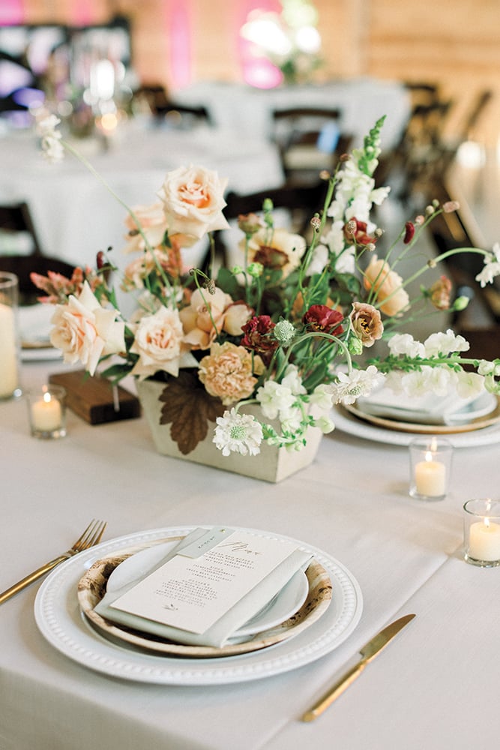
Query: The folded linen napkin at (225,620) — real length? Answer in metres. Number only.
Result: 0.21
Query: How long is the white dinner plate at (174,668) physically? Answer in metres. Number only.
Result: 0.31
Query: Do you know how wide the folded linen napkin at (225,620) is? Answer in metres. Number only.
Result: 0.12
